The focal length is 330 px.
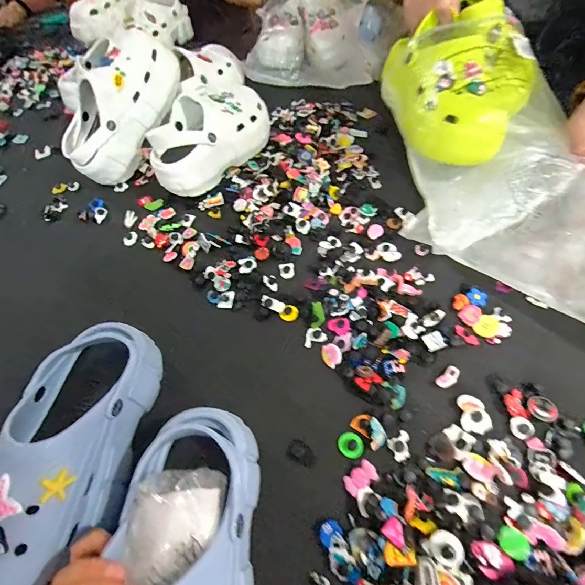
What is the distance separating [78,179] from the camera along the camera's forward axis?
0.61 meters

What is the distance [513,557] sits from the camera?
29.1 centimetres

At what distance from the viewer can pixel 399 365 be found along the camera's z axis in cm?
39.1

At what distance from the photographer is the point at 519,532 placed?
0.985 ft

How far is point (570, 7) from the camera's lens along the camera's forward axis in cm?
53.2

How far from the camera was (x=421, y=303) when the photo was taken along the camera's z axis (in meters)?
0.44

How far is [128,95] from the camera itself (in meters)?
0.54

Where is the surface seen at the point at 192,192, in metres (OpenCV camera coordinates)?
(-0.167, -0.168, 0.555)

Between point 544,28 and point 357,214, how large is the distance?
44.6 cm

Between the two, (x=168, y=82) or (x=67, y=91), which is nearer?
(x=168, y=82)

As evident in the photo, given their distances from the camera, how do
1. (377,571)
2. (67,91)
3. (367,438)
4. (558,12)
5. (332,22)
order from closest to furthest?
(377,571) < (367,438) < (558,12) < (67,91) < (332,22)

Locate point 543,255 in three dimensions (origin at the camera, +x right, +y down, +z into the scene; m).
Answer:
(0.354, -0.053, 0.470)

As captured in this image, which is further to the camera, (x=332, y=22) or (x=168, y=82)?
(x=332, y=22)

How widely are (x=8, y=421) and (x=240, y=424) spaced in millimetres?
197

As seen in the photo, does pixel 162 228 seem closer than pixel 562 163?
No

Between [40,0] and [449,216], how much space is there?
205.0 cm

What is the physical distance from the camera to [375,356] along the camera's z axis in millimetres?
399

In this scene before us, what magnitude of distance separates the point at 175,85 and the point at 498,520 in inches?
29.93

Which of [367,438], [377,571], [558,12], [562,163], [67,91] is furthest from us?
[67,91]

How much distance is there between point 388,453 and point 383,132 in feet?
1.99

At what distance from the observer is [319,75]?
0.82 metres

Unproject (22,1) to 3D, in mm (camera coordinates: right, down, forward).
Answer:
(-1140, -1231, 1410)

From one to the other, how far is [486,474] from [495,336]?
0.16m
